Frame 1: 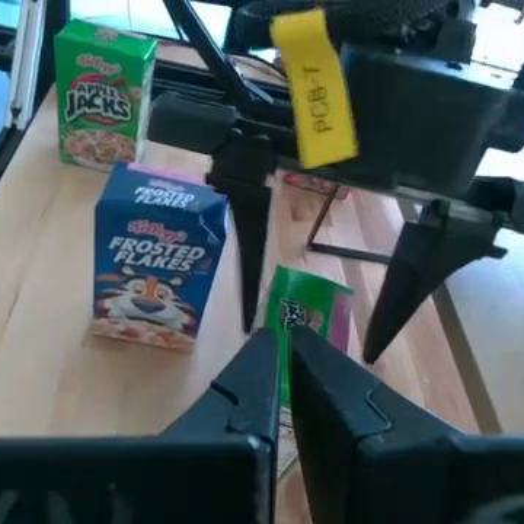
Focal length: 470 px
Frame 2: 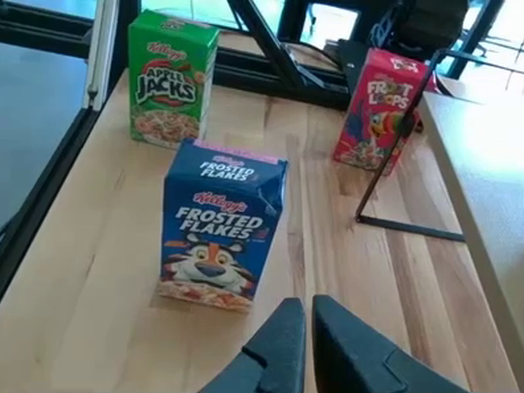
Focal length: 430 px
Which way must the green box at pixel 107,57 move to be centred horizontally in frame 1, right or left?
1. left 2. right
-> 2
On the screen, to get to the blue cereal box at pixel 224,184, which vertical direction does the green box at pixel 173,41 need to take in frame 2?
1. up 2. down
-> 2
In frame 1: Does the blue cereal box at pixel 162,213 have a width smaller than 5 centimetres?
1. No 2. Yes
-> 1
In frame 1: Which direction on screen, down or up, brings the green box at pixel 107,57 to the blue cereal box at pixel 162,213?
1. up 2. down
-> 2
